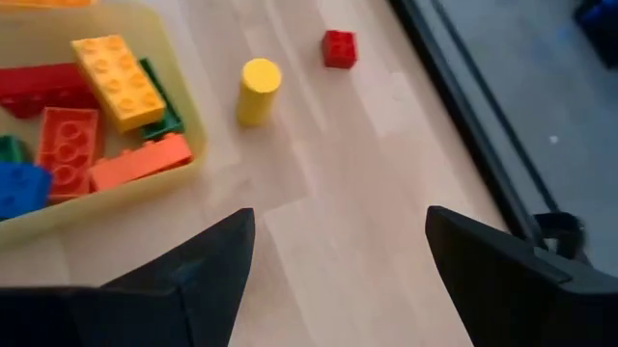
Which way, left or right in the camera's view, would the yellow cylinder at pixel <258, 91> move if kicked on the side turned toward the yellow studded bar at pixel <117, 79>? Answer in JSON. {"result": "right"}
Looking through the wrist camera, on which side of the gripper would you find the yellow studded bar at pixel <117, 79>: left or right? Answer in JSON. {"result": "left"}
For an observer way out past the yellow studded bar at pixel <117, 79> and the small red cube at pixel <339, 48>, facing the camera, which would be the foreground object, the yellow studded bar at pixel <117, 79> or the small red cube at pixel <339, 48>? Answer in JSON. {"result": "the small red cube"}
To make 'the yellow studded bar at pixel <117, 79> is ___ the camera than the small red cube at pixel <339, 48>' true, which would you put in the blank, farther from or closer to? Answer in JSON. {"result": "closer to"}
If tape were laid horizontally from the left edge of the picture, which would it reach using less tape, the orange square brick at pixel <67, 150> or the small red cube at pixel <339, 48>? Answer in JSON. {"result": "the orange square brick"}
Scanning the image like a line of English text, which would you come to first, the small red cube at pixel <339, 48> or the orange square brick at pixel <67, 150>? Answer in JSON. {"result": "the orange square brick"}
